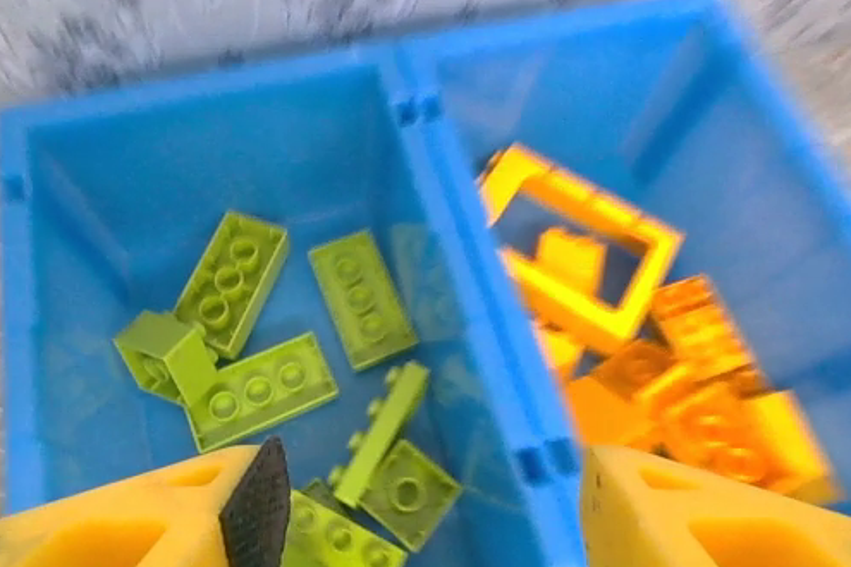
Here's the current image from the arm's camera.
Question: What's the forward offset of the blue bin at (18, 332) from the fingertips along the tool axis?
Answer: 10.5 centimeters

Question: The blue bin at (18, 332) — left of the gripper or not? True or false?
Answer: true

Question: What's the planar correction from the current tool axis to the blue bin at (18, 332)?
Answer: left: 12.8 centimeters and down: 4.8 centimeters

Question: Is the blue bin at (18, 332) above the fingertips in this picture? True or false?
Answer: true

